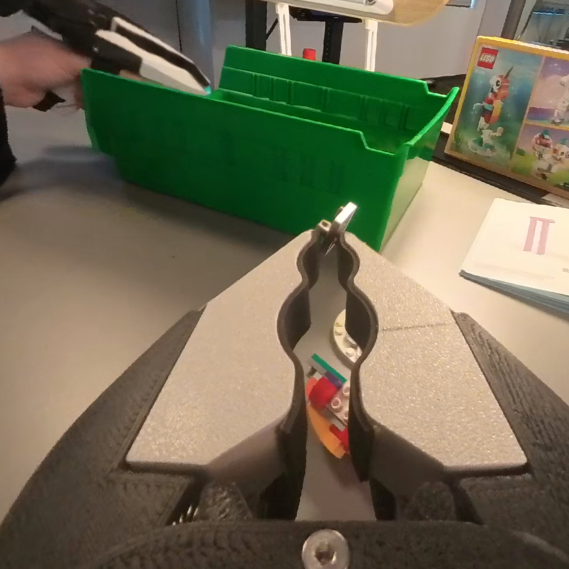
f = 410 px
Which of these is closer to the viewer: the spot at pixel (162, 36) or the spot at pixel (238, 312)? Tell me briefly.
That would be the spot at pixel (238, 312).

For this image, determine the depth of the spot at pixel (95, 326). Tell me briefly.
Maybe 26.3 centimeters.

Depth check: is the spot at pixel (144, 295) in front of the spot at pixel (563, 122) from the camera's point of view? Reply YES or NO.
YES

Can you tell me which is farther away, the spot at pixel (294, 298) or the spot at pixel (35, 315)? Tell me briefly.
The more distant is the spot at pixel (35, 315).

